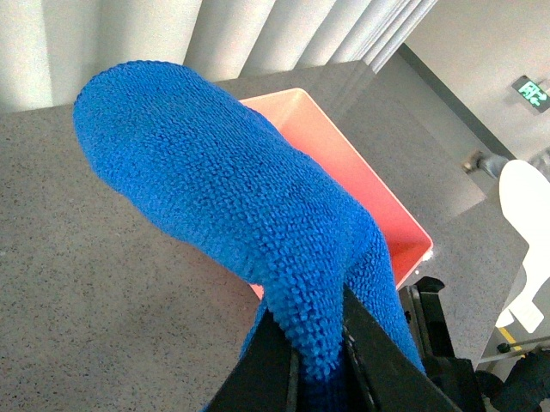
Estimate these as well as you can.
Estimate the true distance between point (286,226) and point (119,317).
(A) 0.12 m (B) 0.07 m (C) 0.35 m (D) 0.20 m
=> C
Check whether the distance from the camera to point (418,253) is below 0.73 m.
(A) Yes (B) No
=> A
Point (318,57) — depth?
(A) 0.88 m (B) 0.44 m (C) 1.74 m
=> A
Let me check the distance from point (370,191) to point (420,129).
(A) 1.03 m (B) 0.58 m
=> B
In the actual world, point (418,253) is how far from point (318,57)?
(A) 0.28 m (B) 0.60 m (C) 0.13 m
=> B
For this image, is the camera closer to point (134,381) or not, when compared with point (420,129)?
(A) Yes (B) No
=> A
